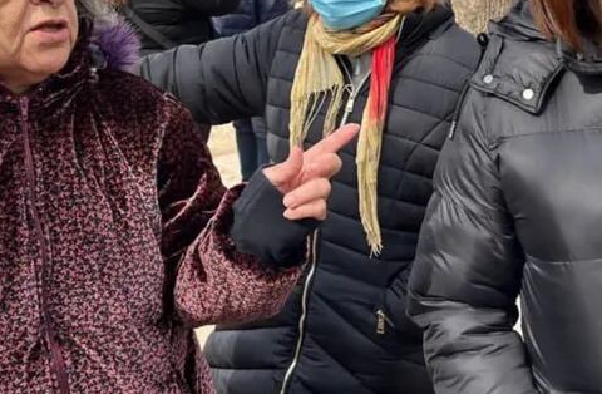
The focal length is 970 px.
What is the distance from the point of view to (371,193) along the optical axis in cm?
210

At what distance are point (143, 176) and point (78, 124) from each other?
135 millimetres

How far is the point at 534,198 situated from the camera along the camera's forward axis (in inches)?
58.4

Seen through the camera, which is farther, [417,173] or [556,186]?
[417,173]

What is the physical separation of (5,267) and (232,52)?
103 cm

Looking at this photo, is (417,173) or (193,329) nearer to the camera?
(193,329)

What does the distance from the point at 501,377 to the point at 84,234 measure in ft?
2.31

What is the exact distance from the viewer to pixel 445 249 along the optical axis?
162cm

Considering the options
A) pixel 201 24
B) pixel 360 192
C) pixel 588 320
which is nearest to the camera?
pixel 588 320

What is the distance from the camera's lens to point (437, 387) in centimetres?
166

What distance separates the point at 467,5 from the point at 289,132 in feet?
8.98

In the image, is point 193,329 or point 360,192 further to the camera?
point 360,192

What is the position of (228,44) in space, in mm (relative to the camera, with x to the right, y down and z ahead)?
(-179, -380, 2438)

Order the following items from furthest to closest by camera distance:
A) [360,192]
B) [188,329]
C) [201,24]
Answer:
[201,24] → [360,192] → [188,329]

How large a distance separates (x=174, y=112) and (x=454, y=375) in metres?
0.67

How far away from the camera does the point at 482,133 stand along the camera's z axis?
1562 millimetres

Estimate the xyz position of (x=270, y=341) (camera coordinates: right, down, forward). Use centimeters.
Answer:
(-7, 32, 219)

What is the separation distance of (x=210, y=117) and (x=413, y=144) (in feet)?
1.96

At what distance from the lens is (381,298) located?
2.12 metres

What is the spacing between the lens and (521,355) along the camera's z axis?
1.59m

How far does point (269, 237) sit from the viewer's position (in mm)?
1574

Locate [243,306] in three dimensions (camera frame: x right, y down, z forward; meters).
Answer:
(-0.09, 0.18, 1.63)

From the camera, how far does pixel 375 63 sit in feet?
7.02
